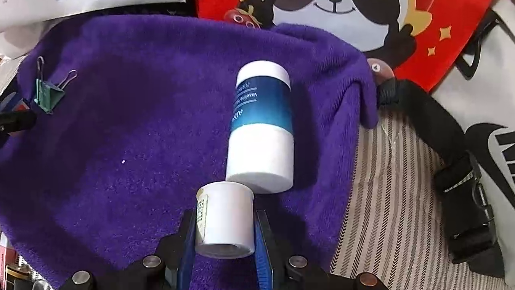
Would the larger white-and-blue bottle at (262,127) need a longer hook than the clip to pull it in to the camera? Return JSON.
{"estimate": "no"}
Consider two claims. First: the clip is farther from the lens than the larger white-and-blue bottle at (262,127). Second: the larger white-and-blue bottle at (262,127) is farther from the lens than the clip. Which one is wrong, the first claim or the second claim? Return JSON.
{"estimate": "the second claim"}
Suppose I flip the picture like a mirror. Where does the clip land relative to the small white bottle at (226,222): right or left? Return JSON.
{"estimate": "right"}
If the clip were pulled directly toward the larger white-and-blue bottle at (262,127), would it move to the left or right in the image? Return JSON.
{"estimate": "right"}
If the gripper ignored the item closer to the image's top edge, which of the clip or the small white bottle at (226,222) would it pick? Return JSON.
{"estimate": "the small white bottle"}
